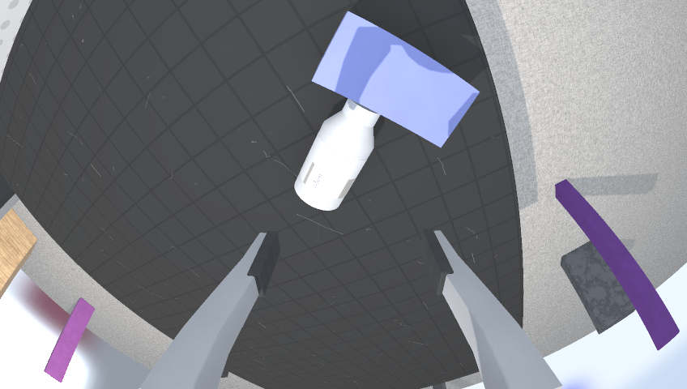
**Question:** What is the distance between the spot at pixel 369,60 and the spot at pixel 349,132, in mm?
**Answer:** ~66 mm

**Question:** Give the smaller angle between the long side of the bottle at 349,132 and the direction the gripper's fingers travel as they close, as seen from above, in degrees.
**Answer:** ~63°

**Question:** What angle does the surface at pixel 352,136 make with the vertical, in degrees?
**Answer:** ~60°

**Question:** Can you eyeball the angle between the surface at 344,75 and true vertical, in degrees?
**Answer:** ~90°

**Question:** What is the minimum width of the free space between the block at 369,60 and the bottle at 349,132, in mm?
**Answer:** ~8 mm

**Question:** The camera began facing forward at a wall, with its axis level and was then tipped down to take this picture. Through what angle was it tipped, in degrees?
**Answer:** ~55°

